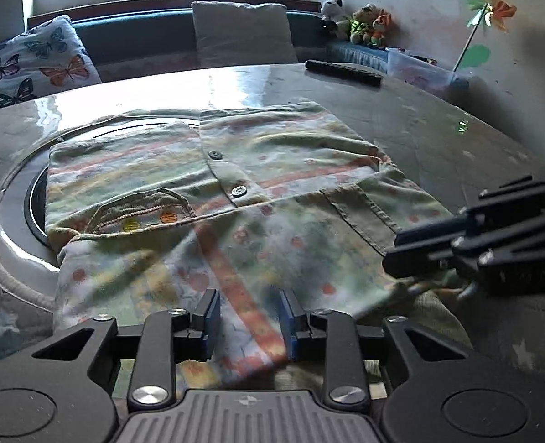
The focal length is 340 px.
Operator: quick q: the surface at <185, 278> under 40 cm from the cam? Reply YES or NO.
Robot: YES
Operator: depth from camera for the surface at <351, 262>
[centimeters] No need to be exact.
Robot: 20
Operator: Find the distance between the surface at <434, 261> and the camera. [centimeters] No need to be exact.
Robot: 17
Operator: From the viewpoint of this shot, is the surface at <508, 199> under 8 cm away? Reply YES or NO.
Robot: NO
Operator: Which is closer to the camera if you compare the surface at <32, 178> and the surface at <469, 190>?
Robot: surface at <32, 178>
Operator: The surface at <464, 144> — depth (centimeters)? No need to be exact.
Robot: 44
